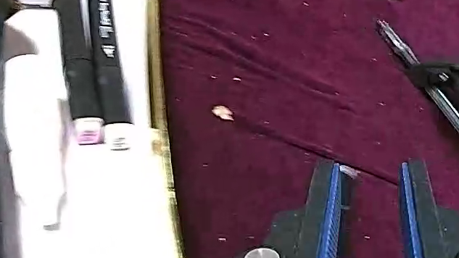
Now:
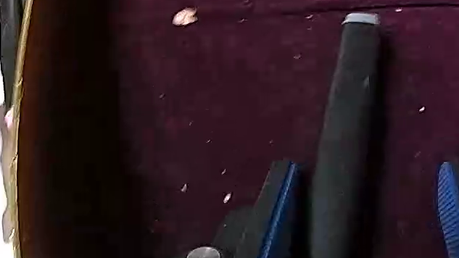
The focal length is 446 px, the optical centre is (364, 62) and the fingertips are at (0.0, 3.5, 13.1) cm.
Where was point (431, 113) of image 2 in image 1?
[370, 240]
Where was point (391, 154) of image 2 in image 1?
out of view
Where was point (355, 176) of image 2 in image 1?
out of view
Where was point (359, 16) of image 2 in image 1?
[336, 163]
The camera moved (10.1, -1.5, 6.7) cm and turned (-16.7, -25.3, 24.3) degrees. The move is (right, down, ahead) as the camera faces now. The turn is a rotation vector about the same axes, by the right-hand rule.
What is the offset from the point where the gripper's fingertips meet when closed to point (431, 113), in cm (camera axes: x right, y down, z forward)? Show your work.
Same point in image 1: (370, 240)
Lens distortion: significant, but it mostly cancels in the depth
With the camera's turn undone = (370, 240) rotated by (16.7, 25.3, -24.3) degrees = (623, 54)
Shift in x = 623 − 431 = 192 px
Pixels from centre = 623 − 364 = 259 px
Depth = (focal length × move right − pixels from centre × move ahead) ÷ shift = (446 × 10.1 − 259 × 6.7) ÷ 192 = (4504.6 − 1735.3) ÷ 192 = 2769.3 ÷ 192 = 14.4 cm
Right of the camera = (x − centre x) × depth ÷ focal length = (431 − 364) × 14.4 ÷ 446 = 2.2 cm
Down from the camera = (y − centre y) × depth ÷ focal length = (113 − 62) × 14.4 ÷ 446 = 1.6 cm
Offset = (right, down, depth) − fingertips = (2.2, 1.6, 14.4) − (0.0, 3.5, 13.1) = (2.2, -1.9, 1.3) cm
Would closing now pinch that exact spot? no
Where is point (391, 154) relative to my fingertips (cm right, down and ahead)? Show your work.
Same point in image 1: out of view, so can't triangulate
Depth ≈ 13.3 cm
Right of the camera = (x − centre x) × depth ÷ focal length = (391 − 364) × 13.3 ÷ 446 = 0.8 cm
Down from the camera = (y − centre y) × depth ÷ focal length = (154 − 62) × 13.3 ÷ 446 = 2.7 cm
Offset = (right, down, depth) − fingertips = (0.8, 2.7, 13.3) − (0.0, 3.5, 13.1) = (0.8, -0.8, 0.2) cm
Would closing now pinch that exact spot? yes
